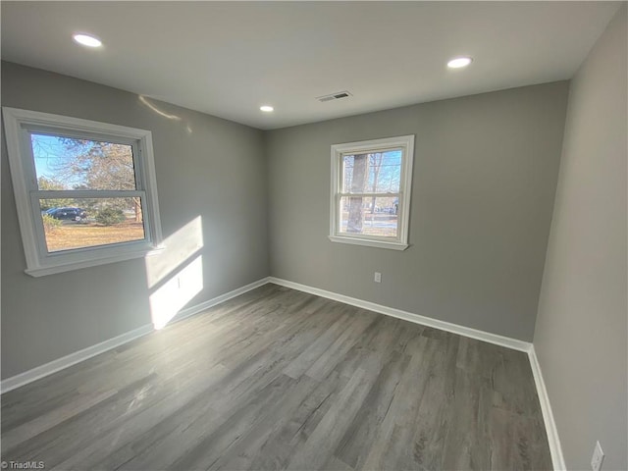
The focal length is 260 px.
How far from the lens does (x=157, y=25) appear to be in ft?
4.66

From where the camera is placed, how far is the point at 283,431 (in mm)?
1633

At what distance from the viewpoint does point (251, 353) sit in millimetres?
2414

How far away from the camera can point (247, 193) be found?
3.76 meters

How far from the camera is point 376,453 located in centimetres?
149

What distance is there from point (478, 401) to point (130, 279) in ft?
10.5

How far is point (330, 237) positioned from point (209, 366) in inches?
80.8

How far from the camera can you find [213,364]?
7.42ft

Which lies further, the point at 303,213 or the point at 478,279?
the point at 303,213

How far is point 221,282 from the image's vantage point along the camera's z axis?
139 inches

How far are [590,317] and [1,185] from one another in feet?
12.2

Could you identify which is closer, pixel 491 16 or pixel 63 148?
pixel 491 16

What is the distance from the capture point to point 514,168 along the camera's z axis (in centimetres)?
231

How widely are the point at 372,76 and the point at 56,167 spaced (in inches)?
106

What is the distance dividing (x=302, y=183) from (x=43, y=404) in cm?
321

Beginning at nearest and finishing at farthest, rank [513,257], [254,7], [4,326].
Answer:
[254,7] < [4,326] < [513,257]

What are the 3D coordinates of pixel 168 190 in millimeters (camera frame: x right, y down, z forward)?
(-1592, -488, 2803)

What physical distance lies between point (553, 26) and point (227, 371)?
3164 millimetres

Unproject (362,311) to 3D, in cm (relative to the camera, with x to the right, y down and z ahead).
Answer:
(62, 97, 329)

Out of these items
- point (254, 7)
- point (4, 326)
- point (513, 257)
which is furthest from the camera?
point (513, 257)

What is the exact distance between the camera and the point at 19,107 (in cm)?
187

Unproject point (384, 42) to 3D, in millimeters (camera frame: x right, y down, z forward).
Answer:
(435, -1194, 1589)

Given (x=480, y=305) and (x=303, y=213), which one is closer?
(x=480, y=305)
